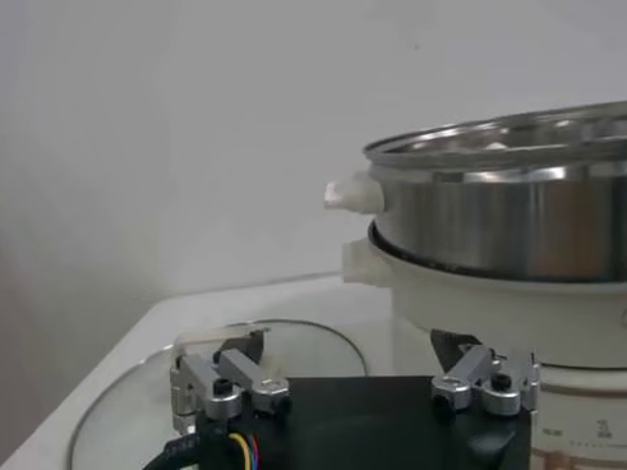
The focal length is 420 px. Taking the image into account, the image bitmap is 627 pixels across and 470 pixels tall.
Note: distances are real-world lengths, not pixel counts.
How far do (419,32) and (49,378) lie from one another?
879 mm

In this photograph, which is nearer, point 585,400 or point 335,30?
point 585,400

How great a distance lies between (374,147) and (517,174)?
18.2cm

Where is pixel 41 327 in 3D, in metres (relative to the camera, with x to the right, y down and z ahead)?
(-0.491, 0.167, 0.766)

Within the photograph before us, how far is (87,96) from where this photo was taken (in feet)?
2.113

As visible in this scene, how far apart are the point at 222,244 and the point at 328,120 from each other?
262 millimetres

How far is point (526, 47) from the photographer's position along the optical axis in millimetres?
581

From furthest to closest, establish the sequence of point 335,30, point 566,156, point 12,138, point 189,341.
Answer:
point 12,138 → point 335,30 → point 189,341 → point 566,156

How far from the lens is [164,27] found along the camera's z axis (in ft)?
1.996

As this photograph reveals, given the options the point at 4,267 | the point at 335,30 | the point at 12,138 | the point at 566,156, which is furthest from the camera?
the point at 4,267

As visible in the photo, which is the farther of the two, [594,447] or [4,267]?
[4,267]

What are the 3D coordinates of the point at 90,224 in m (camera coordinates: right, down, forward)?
(-0.368, -0.018, 0.702)

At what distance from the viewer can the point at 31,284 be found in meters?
0.742

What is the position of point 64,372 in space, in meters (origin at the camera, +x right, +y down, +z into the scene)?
(-0.465, 0.257, 0.791)

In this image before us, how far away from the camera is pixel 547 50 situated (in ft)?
1.903

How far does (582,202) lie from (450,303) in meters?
0.100

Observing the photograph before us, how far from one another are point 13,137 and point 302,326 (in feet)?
1.794

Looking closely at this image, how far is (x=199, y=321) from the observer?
59.6 centimetres

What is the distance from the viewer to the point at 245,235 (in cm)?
68.9

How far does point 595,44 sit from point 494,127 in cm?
28.2

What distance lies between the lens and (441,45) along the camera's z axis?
58.9 cm

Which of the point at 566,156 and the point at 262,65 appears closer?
the point at 566,156

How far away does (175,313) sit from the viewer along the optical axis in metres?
0.634
